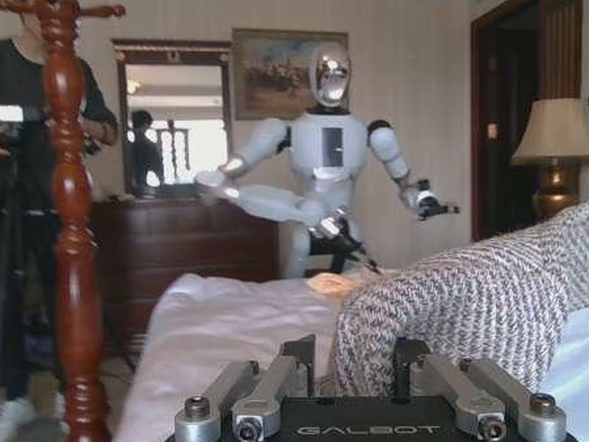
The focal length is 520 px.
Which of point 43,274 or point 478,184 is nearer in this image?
point 43,274

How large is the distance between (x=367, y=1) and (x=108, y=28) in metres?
1.78

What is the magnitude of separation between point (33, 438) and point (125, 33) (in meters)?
2.51

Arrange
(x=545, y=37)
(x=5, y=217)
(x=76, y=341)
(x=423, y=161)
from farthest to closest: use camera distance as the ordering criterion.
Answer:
(x=423, y=161) > (x=545, y=37) > (x=5, y=217) > (x=76, y=341)

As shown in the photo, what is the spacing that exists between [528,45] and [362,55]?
1.21m

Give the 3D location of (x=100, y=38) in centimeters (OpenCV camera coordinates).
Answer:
(-124.0, -116.9, 341.2)

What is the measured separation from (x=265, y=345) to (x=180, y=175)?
2.64 m

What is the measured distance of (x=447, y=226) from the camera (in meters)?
3.94

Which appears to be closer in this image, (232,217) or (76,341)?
(76,341)

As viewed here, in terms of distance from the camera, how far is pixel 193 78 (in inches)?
136.86

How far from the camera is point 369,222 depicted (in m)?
3.83

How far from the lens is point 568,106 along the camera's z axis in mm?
2510

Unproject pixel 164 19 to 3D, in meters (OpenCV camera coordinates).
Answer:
(-0.851, -1.332, 3.487)

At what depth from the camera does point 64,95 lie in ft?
3.79

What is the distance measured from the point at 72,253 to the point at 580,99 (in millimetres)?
2673

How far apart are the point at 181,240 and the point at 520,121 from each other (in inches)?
100.90

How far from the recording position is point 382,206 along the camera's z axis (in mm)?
3832

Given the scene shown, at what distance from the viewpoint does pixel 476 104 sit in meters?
3.80

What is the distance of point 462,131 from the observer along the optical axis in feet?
12.82

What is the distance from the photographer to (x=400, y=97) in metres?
3.81

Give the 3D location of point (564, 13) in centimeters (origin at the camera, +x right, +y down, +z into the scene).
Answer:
(150.4, -115.4, 280.0)

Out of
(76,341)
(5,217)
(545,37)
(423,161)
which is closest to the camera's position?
(76,341)

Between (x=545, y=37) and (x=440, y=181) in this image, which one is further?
(x=440, y=181)
